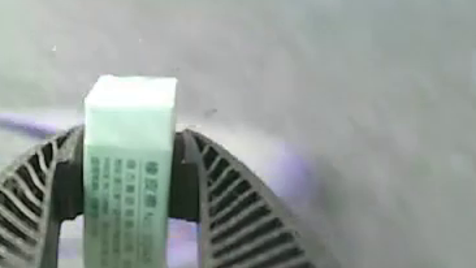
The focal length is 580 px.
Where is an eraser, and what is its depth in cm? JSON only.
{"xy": [130, 107], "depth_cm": 11.7}
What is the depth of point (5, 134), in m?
0.434
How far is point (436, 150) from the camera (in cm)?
34.6
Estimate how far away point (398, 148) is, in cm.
35.3
